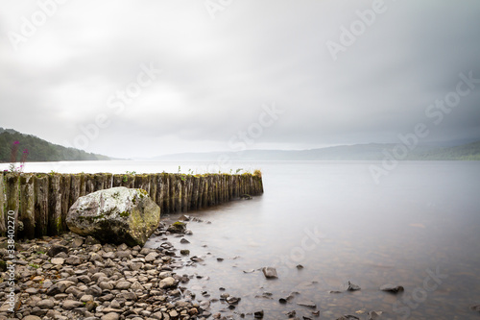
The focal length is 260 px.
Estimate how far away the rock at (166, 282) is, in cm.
524.8
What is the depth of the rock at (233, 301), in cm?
498.0
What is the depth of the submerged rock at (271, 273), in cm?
628.5
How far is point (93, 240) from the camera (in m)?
6.836
